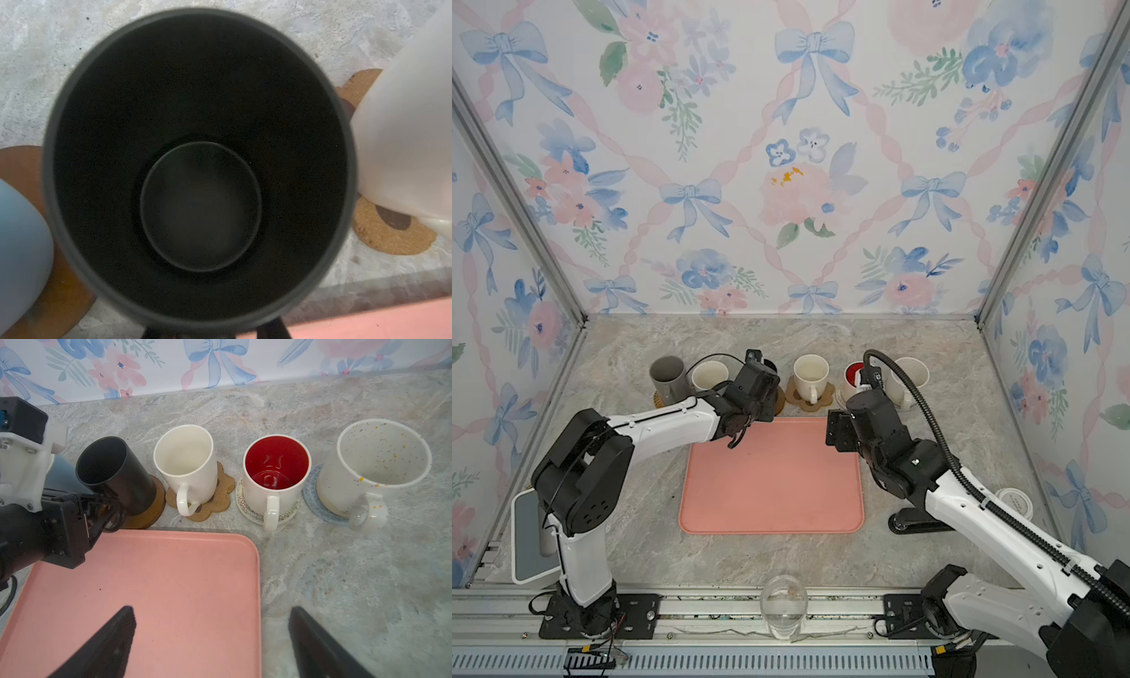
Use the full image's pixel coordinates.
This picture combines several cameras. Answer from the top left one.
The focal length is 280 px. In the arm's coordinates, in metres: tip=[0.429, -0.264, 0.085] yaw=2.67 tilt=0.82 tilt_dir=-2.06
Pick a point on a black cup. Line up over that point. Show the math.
Black cup: pixel (201, 168)
Spot straight below the gripper: (205, 297)
Gap right in the picture ≈ -0.004 m
Gap up in the picture ≈ 0.058 m
Picture right, in the arm's axes = (cos(yaw), sin(yaw)) = (cos(2.67), sin(2.67)) = (-0.891, 0.454)
Picture up, in the arm's axes = (-sin(yaw), cos(yaw)) = (-0.454, -0.891)
Move = gap right × picture right + gap up × picture up = -0.004 × (-0.891, 0.454) + 0.058 × (-0.454, -0.891) = (-0.023, -0.053) m
Goal = tip + move = (0.429, -0.264) + (-0.023, -0.053) = (0.406, -0.317) m
Length of the move = √((-0.023)² + (-0.053)²) = 0.058 m
Lined up before the move (within 0.02 m)? 0.058 ≥ 0.02, so no
